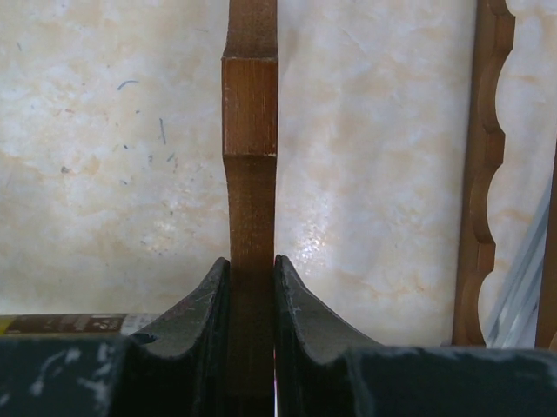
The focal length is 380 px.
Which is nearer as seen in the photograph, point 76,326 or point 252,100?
point 252,100

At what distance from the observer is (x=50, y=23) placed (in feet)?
1.106

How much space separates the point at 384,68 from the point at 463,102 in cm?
8.4

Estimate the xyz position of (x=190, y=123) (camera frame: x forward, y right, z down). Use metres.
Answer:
(0.355, -0.084, -0.081)

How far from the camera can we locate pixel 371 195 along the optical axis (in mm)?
372

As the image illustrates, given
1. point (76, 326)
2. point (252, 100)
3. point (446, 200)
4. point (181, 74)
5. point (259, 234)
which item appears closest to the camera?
point (252, 100)

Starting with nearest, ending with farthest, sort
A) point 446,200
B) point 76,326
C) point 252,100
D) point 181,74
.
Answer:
1. point 252,100
2. point 76,326
3. point 181,74
4. point 446,200

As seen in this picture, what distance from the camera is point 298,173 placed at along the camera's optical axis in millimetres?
366

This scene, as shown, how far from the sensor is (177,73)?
1.144ft

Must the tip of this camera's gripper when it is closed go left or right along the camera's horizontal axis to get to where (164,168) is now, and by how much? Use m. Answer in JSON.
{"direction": "left", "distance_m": 0.101}

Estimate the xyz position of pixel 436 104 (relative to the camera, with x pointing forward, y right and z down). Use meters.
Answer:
(0.365, 0.150, -0.099)

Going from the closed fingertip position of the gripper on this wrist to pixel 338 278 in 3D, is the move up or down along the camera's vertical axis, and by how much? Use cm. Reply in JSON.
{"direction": "down", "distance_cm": 4.9}

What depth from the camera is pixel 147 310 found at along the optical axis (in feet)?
1.230

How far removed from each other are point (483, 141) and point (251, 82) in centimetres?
31.6

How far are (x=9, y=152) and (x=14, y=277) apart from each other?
0.125 meters

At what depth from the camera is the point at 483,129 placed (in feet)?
1.145

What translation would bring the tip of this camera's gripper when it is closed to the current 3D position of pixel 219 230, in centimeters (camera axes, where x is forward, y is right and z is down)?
(22.0, -4.8, 0.0)

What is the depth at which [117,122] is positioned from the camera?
351mm

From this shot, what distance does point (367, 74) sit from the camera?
0.358 meters

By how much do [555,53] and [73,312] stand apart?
1.755 feet

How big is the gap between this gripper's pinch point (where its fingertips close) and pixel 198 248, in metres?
0.233

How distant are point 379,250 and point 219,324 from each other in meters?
0.319

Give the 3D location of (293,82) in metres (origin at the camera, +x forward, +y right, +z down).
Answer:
(0.355, 0.014, -0.119)

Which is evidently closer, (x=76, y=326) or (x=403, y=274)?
(x=76, y=326)

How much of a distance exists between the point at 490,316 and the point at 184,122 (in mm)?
366

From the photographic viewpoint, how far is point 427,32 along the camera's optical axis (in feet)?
1.168

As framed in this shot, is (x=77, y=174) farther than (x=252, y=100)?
Yes
